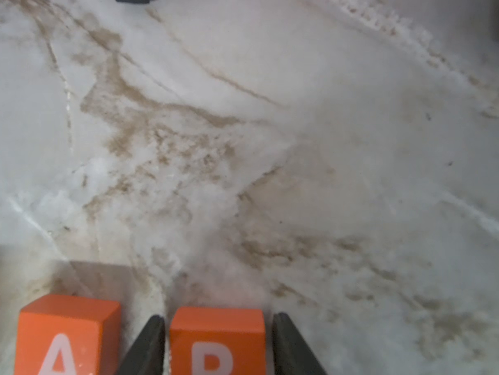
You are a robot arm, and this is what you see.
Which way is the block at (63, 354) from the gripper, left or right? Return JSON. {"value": "left"}
